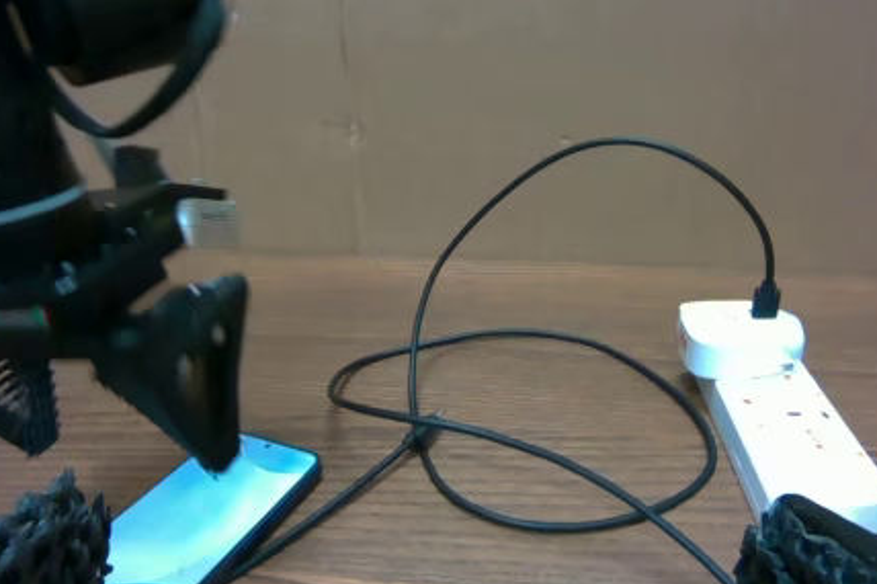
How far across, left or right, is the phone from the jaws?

left 12.3 centimeters

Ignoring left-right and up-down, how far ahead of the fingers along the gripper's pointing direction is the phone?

17.0 centimeters

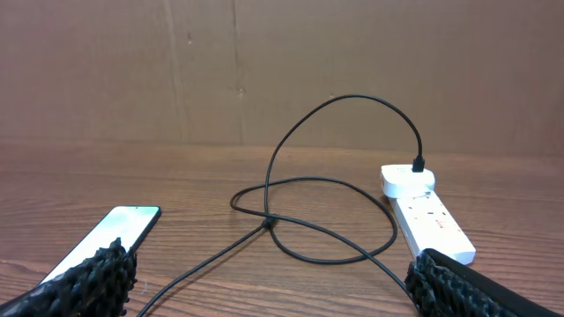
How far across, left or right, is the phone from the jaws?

left 21.1 centimeters

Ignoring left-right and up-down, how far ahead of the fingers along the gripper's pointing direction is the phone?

24.6 centimeters

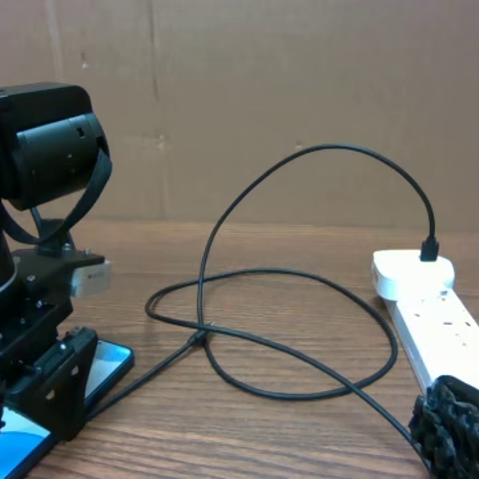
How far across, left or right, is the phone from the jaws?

left 13.2 centimeters

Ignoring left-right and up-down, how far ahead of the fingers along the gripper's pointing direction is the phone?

13.2 centimeters

